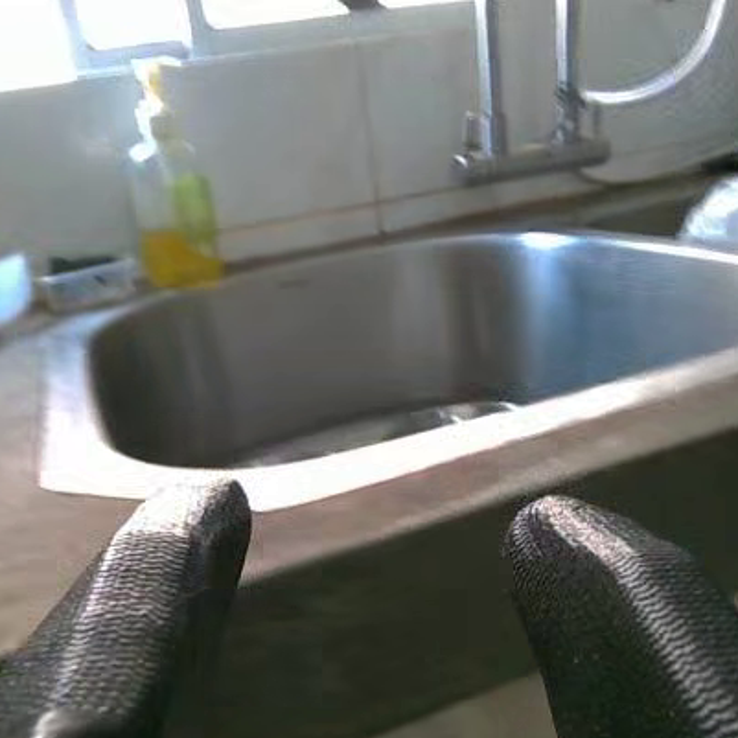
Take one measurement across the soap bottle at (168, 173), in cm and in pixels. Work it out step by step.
Physical size ≈ 18.8 cm
Endpoints: (153, 60), (184, 287)
Apparent size = sqrt((184 - 153)^2 + (287 - 60)^2) = 229 px
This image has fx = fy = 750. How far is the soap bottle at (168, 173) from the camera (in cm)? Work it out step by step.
Depth = focal length * physical size / apparent size = 750 * 18.8 / 229 = 61.6 cm
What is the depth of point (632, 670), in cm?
6.8
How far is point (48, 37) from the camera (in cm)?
74.5
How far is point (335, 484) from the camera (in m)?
0.260
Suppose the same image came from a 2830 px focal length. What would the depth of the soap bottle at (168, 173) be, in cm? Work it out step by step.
Depth = focal length * physical size / apparent size = 2830 * 18.8 / 229 = 232.3 cm
